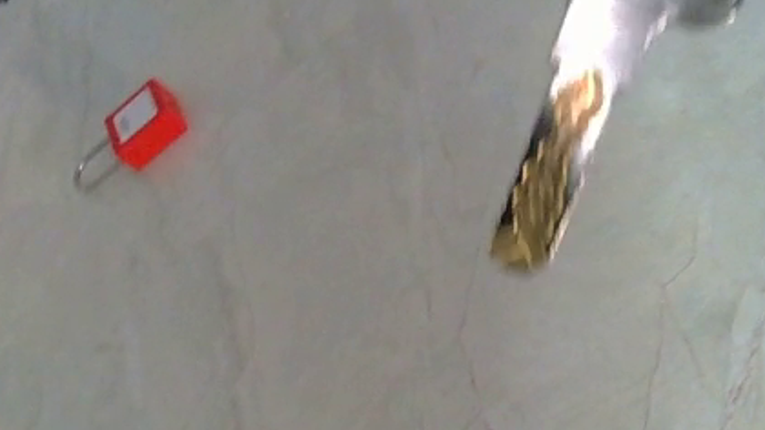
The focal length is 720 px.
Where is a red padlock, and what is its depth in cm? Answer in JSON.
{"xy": [148, 121], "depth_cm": 44.1}
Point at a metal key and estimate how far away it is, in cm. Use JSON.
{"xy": [625, 0], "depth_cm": 7.4}
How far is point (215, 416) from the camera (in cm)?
36.1
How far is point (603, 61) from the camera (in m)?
0.075
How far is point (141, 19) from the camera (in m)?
0.524
